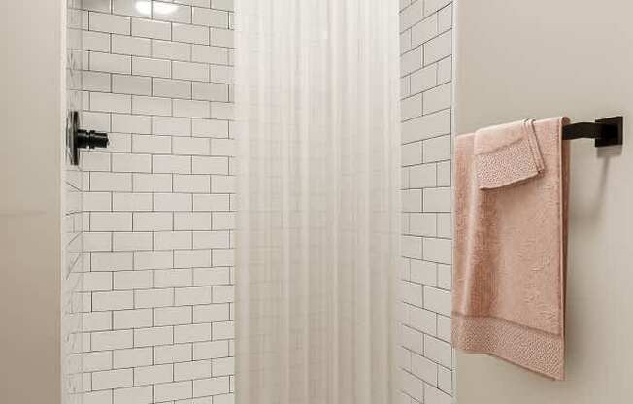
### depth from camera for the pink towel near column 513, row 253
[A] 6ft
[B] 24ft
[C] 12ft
A

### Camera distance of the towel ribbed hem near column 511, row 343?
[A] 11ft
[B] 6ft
B

